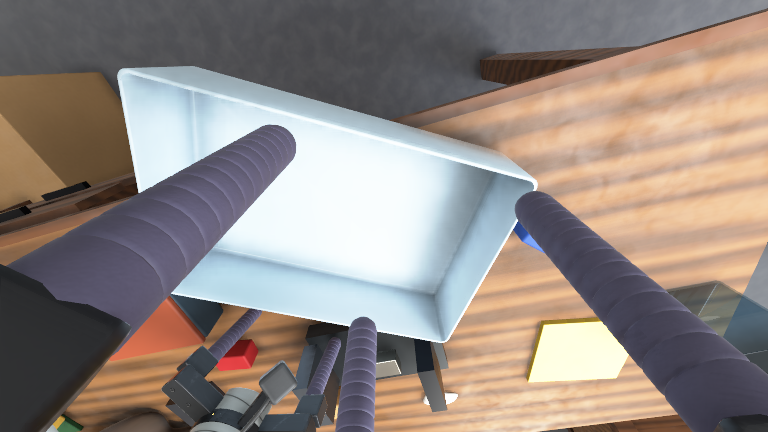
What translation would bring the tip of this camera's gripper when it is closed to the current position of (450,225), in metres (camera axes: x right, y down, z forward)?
(0.072, 0.002, 0.174)

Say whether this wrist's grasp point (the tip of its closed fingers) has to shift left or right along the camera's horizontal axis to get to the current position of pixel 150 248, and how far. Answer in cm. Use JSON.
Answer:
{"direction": "left", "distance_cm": 4.0}

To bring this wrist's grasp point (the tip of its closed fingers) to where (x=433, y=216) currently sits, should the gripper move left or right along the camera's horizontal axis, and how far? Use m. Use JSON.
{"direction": "right", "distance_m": 0.051}

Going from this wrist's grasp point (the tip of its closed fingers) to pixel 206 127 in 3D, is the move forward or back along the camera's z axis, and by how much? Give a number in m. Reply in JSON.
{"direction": "forward", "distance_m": 0.122}

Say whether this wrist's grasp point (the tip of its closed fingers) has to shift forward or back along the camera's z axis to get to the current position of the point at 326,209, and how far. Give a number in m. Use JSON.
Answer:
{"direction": "forward", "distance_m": 0.165}

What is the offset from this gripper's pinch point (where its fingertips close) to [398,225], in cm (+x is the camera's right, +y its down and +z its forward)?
(1.3, 0.2, 17.4)

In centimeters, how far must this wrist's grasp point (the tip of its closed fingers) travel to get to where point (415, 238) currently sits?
18.7

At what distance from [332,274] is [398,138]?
0.207 meters

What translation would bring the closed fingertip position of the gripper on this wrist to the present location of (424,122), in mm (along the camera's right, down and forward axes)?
(34, -97, 122)

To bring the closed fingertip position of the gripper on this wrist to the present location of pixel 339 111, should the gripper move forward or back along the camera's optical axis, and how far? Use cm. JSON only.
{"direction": "forward", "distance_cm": 9.3}

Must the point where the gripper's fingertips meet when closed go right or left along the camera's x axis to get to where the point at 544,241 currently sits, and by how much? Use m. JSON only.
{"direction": "right", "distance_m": 0.055}

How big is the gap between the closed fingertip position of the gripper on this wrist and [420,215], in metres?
0.172

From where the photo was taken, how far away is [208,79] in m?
0.209

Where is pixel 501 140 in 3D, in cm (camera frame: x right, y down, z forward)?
(11.5, -7.4, 27.0)

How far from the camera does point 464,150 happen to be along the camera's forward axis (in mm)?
231

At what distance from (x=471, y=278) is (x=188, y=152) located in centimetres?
30.0

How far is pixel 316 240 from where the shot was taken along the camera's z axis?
326 mm

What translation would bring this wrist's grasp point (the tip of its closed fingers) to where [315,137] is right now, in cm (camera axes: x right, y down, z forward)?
(-7.0, -8.4, 12.6)

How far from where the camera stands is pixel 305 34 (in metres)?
0.867

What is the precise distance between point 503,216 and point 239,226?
0.280 metres
